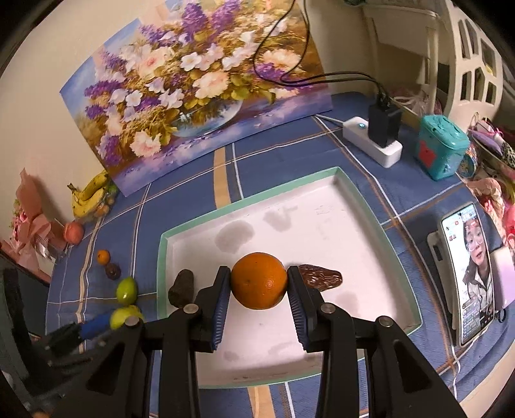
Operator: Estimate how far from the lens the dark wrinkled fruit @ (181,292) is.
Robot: Approximately 22.0 centimeters.
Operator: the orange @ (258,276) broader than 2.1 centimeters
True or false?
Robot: true
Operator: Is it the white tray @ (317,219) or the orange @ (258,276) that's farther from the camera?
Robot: It's the white tray.
